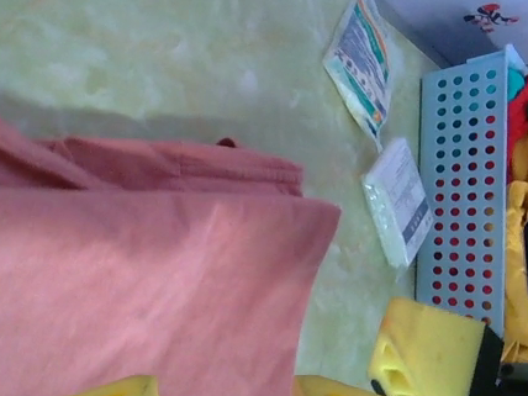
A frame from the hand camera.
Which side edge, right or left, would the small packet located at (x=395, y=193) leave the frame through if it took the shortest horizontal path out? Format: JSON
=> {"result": "right"}
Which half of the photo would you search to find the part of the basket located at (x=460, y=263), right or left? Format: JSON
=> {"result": "right"}
